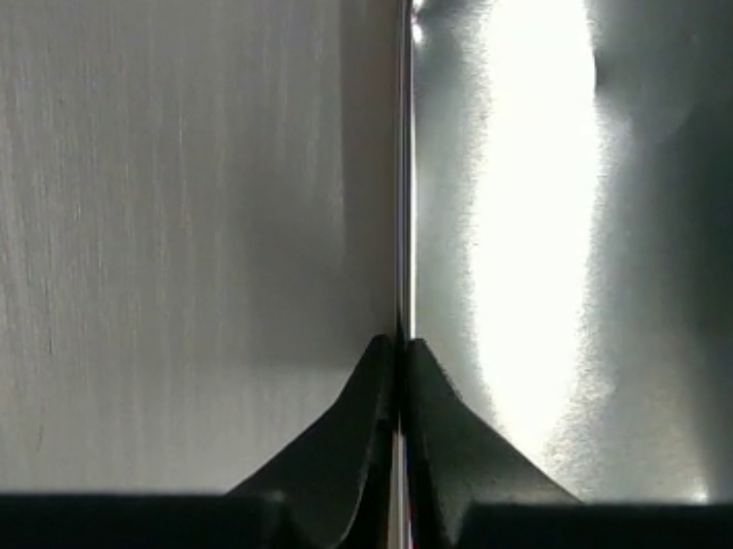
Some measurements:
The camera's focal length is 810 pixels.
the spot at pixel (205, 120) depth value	12.7 centimeters
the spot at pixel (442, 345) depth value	15.5 centimeters
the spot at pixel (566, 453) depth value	17.4 centimeters
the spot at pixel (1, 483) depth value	14.9 centimeters
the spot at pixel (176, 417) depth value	15.0 centimeters
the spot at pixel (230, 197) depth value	13.3 centimeters
